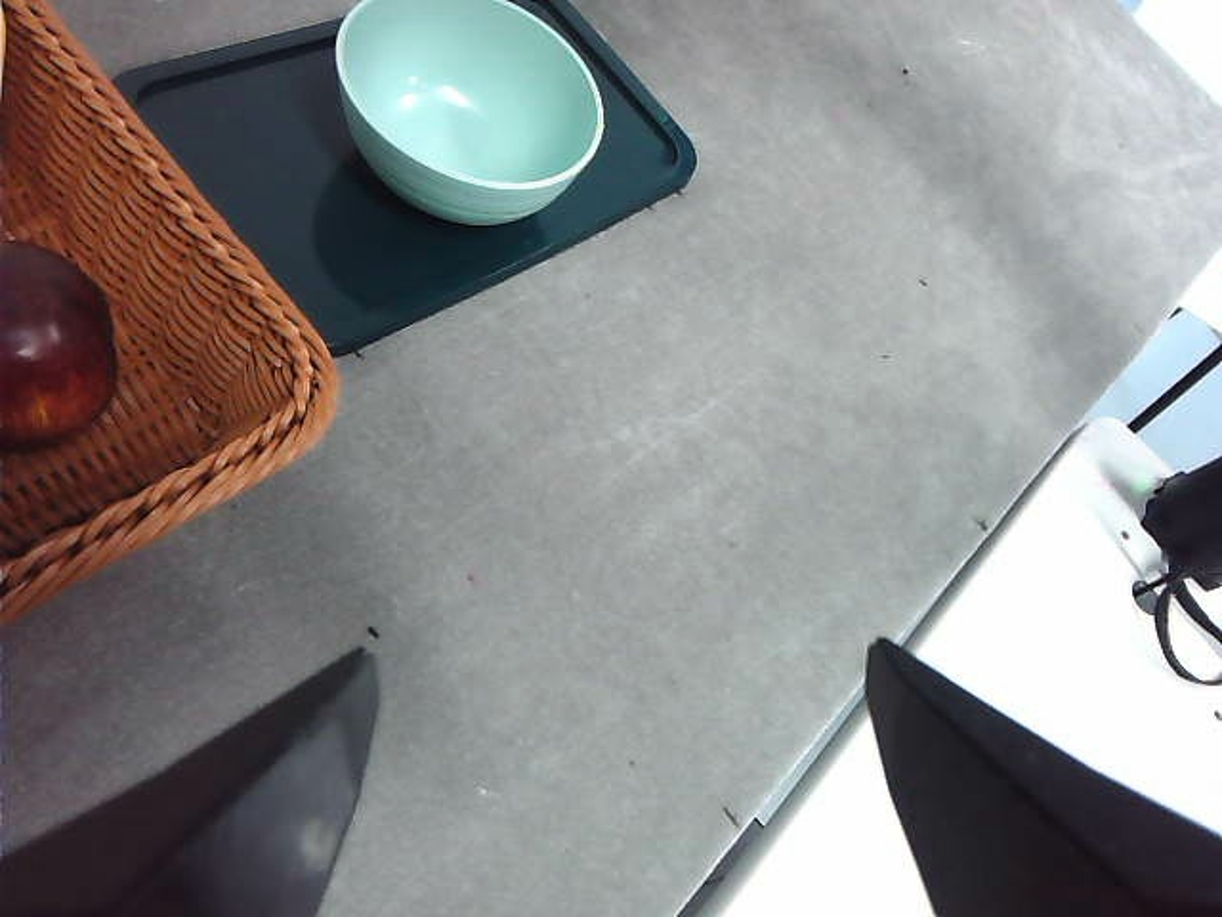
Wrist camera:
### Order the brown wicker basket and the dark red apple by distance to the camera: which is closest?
The dark red apple.

